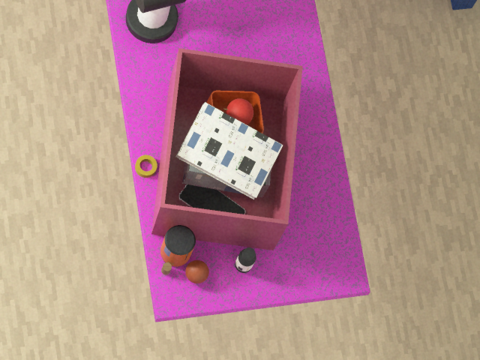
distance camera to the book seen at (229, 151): 427 cm
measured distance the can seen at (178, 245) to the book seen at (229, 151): 25 cm
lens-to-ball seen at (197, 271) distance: 430 cm
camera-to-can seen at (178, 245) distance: 426 cm
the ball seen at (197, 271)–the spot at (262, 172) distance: 28 cm
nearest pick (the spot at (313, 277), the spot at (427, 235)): the spot at (313, 277)
